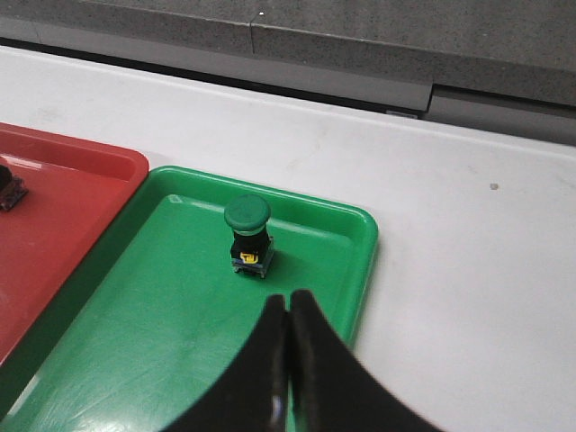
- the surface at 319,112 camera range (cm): 57.5
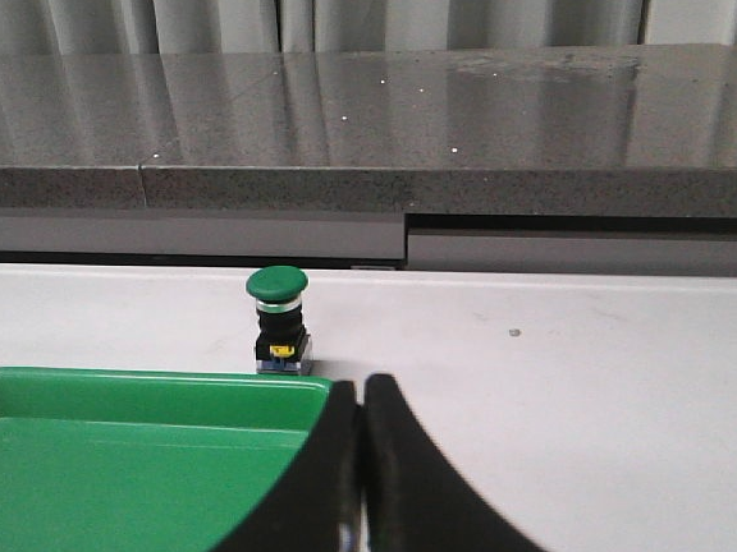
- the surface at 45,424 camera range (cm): 39.1
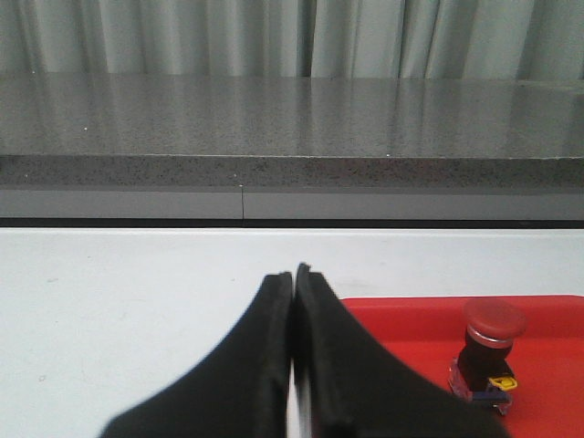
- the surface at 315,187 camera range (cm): 54.9
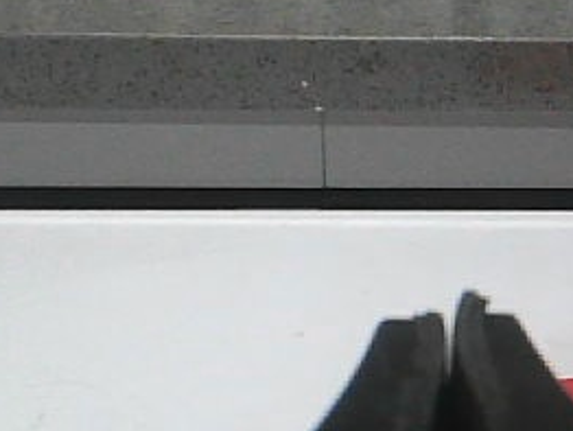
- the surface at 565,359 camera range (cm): 44.6
